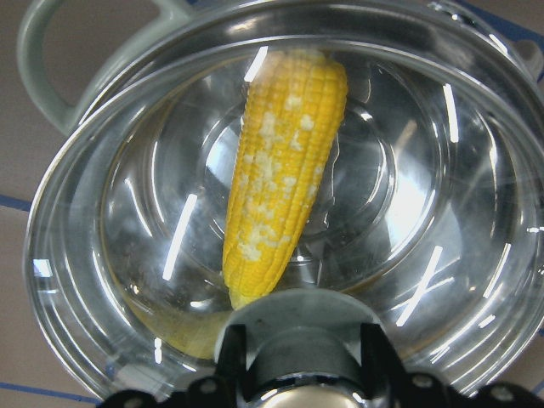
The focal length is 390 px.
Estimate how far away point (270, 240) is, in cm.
22.6
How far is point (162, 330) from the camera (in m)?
0.244
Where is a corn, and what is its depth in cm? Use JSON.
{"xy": [293, 115], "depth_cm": 18.9}
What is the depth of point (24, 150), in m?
0.287
